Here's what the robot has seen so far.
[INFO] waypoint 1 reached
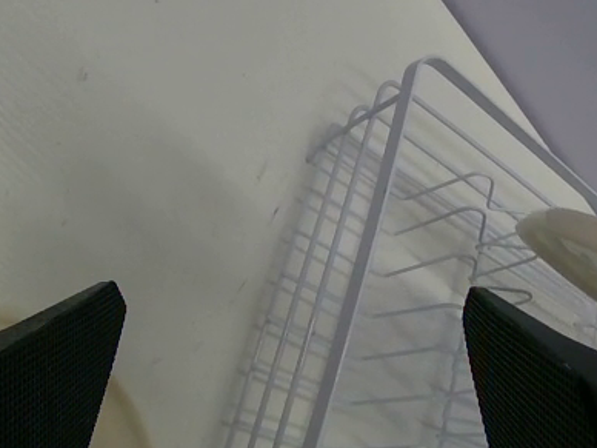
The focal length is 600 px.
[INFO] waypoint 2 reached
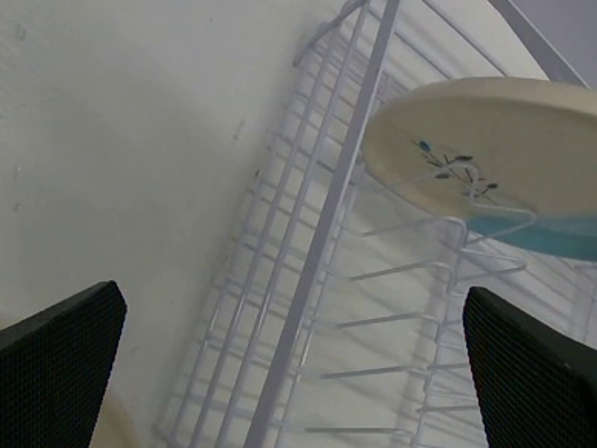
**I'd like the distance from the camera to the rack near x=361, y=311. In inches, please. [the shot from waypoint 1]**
16.9

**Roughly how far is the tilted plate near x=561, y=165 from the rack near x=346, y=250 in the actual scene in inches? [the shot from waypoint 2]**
6.1

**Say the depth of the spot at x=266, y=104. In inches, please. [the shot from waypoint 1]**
15.7

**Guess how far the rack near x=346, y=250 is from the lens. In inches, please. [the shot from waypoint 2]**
15.5

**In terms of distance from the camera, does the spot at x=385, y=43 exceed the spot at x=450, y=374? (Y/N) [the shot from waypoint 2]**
N

